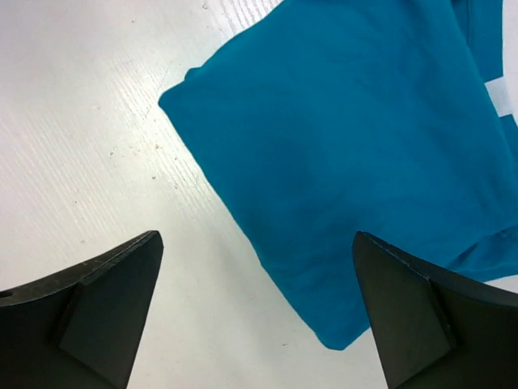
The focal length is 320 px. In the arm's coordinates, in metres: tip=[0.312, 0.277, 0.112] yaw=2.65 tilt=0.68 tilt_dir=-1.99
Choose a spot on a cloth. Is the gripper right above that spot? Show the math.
Cloth: at (342, 119)
Going straight down, the gripper lands at: (263, 203)
Error right in the picture ≈ 0.051 m
Error up in the picture ≈ 0.057 m
Picture right, in the arm's axes = (cos(yaw), sin(yaw)) = (cos(2.65), sin(2.65)) = (-0.882, 0.472)
Picture up, in the arm's axes = (-sin(yaw), cos(yaw)) = (-0.472, -0.882)
Move = error right × picture right + error up × picture up = 0.051 × (-0.882, 0.472) + 0.057 × (-0.472, -0.882) = (-0.072, -0.026) m
Target = tip + move = (0.312, 0.277) + (-0.072, -0.026) = (0.240, 0.251) m
Distance to move = √((-0.072)² + (-0.026)²) = 0.077 m
Lined up (within 0.02 m)? 0.077 ≥ 0.02, so no
